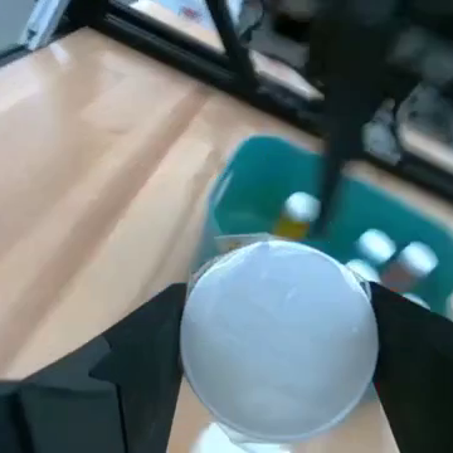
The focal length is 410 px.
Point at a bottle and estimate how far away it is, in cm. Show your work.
Location: (414, 263)
Edges: (397, 257), (420, 280)
Apparent size = sqrt((420 - 397)**2 + (280 - 257)**2) = 33 px
Physical size ~ 2.5 cm
Depth = focal length * physical size / apparent size = 410 * 2.5 / 33 = 31.1 cm
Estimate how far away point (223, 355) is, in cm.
9.1
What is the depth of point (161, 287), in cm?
29.0
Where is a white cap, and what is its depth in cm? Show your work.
Location: (375, 244)
Edges: (363, 234), (387, 258)
Apparent size = sqrt((387 - 363)**2 + (258 - 234)**2) = 34 px
Physical size ~ 2.5 cm
Depth = focal length * physical size / apparent size = 410 * 2.5 / 34 = 30.1 cm
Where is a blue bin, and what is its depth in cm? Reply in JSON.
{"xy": [272, 169], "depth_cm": 34.4}
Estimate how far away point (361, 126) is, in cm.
14.5
